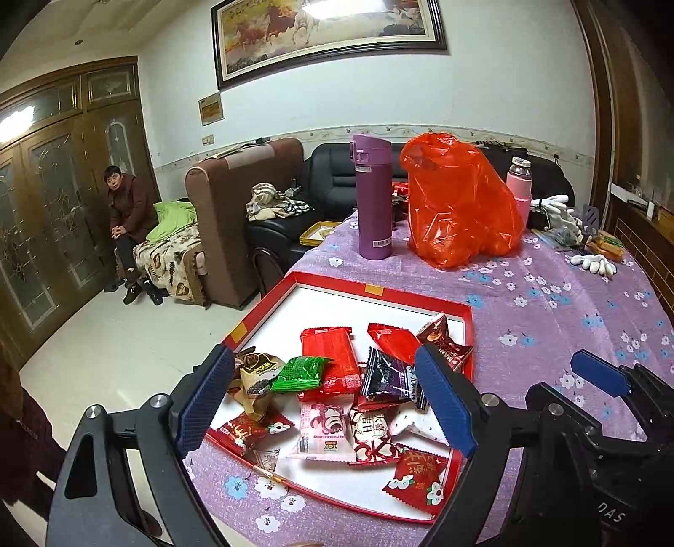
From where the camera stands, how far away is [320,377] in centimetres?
20.9

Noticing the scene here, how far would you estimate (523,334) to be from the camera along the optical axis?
0.876 feet

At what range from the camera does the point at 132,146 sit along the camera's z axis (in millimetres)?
2128

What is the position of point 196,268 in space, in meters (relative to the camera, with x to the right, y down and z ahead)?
(-0.806, -0.046, 1.504)

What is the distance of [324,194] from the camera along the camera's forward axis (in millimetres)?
1654

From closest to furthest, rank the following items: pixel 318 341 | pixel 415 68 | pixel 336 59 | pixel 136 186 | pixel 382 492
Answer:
pixel 382 492, pixel 318 341, pixel 415 68, pixel 336 59, pixel 136 186

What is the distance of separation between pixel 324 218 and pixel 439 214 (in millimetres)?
1244

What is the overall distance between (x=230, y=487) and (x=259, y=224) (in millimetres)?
1307

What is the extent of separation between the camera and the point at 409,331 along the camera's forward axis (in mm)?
281

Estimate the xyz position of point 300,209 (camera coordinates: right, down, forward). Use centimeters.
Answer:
(-13.4, -38.2, 146.3)

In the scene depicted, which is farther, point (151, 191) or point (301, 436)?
point (151, 191)

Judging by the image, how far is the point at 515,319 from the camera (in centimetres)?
29.2

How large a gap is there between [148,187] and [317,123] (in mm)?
2216

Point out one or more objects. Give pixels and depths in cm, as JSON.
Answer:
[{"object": "pink packet", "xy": [324, 431], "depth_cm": 17.8}, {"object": "red plastic bag", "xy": [461, 202], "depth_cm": 38.3}, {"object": "seated person", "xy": [127, 215], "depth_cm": 174.4}, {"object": "purple flask", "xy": [373, 196], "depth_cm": 41.0}, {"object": "shallow red box", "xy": [381, 289], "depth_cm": 33.9}, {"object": "pink bottle", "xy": [519, 185], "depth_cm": 44.1}]

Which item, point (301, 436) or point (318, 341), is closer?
point (301, 436)

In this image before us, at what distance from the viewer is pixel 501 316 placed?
0.303 metres

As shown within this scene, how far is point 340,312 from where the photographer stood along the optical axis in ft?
1.117

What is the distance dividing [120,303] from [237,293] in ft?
4.385
